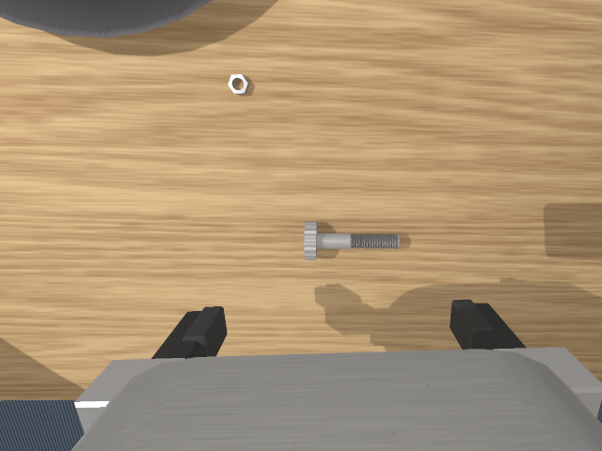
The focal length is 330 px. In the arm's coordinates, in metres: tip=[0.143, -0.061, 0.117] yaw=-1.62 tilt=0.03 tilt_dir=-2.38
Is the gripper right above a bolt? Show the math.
Bolt: at (343, 241)
Where the gripper would land: (333, 243)
Offset right in the image: about 0.006 m
Offset up in the image: about 0.008 m
Image right, in the arm's axes = (cos(yaw), sin(yaw)) = (cos(-1.62), sin(-1.62)) = (-0.049, -0.999)
Image up, in the arm's axes = (-sin(yaw), cos(yaw)) = (0.999, -0.049)
Move = offset right * image right + offset up * image up = 0.006 * (-0.049, -0.999) + 0.008 * (0.999, -0.049) = (0.008, -0.006) m
Target = tip + move = (0.143, -0.061) + (0.008, -0.006) = (0.151, -0.067) m
Distance to move = sqrt(0.008^2 + (-0.006)^2) = 0.010 m
Lined up (within 0.02 m)? 0.010 < 0.02, so yes
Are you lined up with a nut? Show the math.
Nut: at (232, 82)
Where the gripper would land: (333, 243)
Offset right in the image: about -0.053 m
Offset up in the image: about 0.100 m
Image right, in the arm's axes = (cos(yaw), sin(yaw)) = (cos(-1.62), sin(-1.62)) = (-0.049, -0.999)
Image up, in the arm's axes = (-sin(yaw), cos(yaw)) = (0.999, -0.049)
Move = offset right * image right + offset up * image up = -0.053 * (-0.049, -0.999) + 0.100 * (0.999, -0.049) = (0.102, 0.048) m
Target = tip + move = (0.143, -0.061) + (0.102, 0.048) = (0.245, -0.013) m
Distance to move = sqrt(0.102^2 + 0.048^2) = 0.113 m
Lined up (within 0.02 m)? 0.113 >= 0.02, so no
